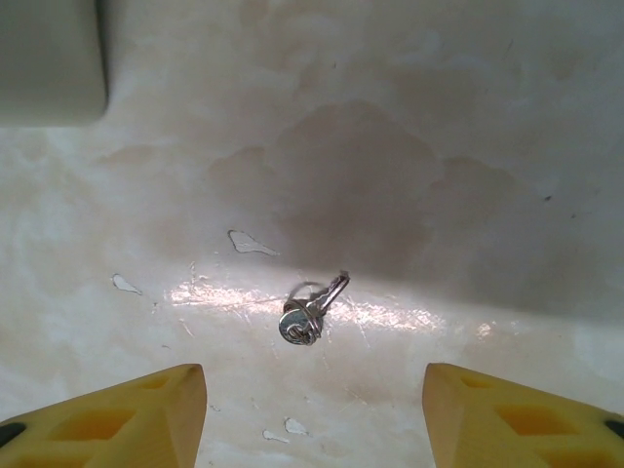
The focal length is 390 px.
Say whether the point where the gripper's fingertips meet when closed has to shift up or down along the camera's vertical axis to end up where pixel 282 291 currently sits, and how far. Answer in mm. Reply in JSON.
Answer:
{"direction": "up", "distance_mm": 18}

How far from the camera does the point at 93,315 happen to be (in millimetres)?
145

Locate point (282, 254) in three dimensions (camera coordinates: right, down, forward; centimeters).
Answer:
(-0.9, 0.5, 12.1)

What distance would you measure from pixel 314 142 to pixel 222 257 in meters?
0.048

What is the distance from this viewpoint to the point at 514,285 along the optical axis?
4.29 inches

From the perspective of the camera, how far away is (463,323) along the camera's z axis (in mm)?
115

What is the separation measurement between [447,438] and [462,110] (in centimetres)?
7.8

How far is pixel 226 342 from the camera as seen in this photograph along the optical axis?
0.135 meters

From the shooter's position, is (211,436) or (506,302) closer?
(506,302)

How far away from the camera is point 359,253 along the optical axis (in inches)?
4.56

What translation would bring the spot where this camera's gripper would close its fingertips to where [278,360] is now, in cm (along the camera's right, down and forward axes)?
(-1.2, 0.7, 4.0)

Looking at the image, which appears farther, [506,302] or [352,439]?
[352,439]

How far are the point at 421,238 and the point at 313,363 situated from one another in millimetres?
56

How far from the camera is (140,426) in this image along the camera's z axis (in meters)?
0.063

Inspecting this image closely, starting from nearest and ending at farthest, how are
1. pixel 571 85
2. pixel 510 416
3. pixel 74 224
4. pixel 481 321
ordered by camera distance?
pixel 510 416 < pixel 571 85 < pixel 481 321 < pixel 74 224

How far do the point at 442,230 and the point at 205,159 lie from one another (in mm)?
74

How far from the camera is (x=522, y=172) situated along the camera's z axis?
3.95 inches

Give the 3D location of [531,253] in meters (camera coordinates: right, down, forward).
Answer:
(0.061, 0.004, 0.106)

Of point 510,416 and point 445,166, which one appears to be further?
point 445,166

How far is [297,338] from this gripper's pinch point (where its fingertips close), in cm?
3.4

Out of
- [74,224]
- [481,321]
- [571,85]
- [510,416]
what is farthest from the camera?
[74,224]

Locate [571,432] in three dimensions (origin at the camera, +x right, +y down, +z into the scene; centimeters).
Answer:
(4.3, 3.2, 6.3)

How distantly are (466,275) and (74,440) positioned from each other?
10.0cm

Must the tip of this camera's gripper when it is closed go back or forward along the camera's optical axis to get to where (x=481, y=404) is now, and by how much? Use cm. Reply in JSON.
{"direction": "back", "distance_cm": 2.4}

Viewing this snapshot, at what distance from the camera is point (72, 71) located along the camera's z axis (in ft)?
0.336

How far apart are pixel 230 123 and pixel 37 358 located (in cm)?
13.1

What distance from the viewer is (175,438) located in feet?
0.244
